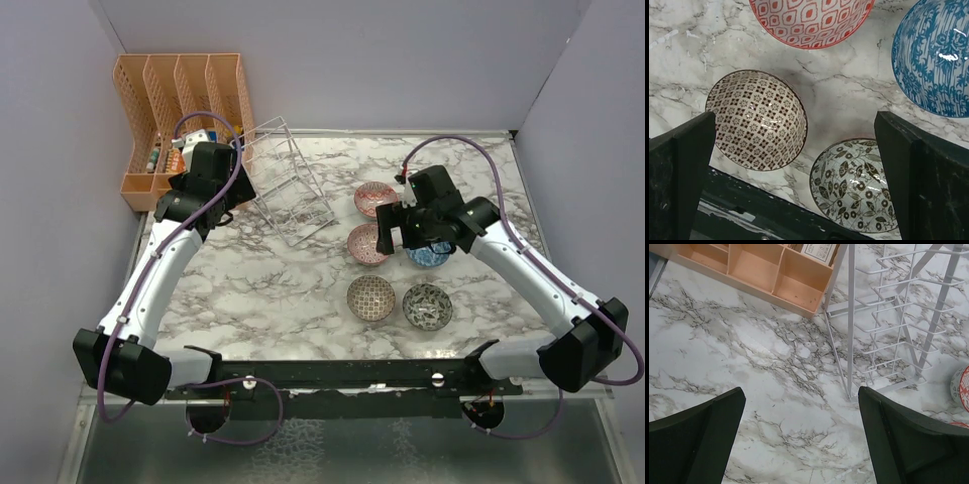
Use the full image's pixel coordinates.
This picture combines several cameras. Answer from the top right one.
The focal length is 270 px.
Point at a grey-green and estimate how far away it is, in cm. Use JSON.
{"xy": [855, 185], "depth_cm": 33.3}
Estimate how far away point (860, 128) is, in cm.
32.7
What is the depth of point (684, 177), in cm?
10.8
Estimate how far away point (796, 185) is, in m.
0.368
